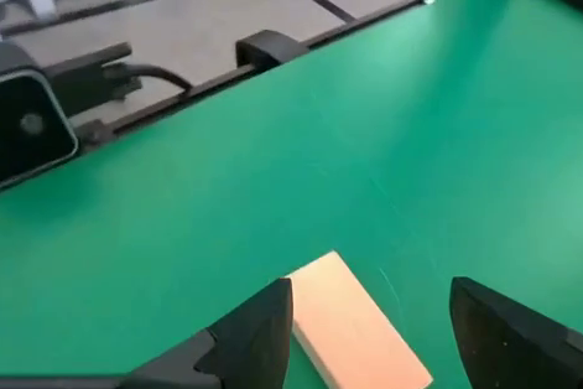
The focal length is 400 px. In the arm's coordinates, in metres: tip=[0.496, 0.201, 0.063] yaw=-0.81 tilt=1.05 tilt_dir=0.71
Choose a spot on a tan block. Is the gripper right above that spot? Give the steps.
Tan block: at (357, 341)
Where the gripper would land: (348, 353)
Gap right in the image ≈ 0.003 m
Gap up in the image ≈ 0.005 m
Image right, in the arm's axes = (cos(yaw), sin(yaw)) = (cos(-0.81), sin(-0.81)) = (0.689, -0.724)
Image up, in the arm's axes = (-sin(yaw), cos(yaw)) = (0.724, 0.689)
Move = gap right * image right + gap up * image up = 0.003 * (0.689, -0.724) + 0.005 * (0.724, 0.689) = (0.006, 0.001) m
Target = tip + move = (0.496, 0.201) + (0.006, 0.001) = (0.502, 0.202) m
Distance to move = sqrt(0.006^2 + 0.001^2) = 0.006 m
Lined up (within 0.02 m)? 0.006 < 0.02, so yes
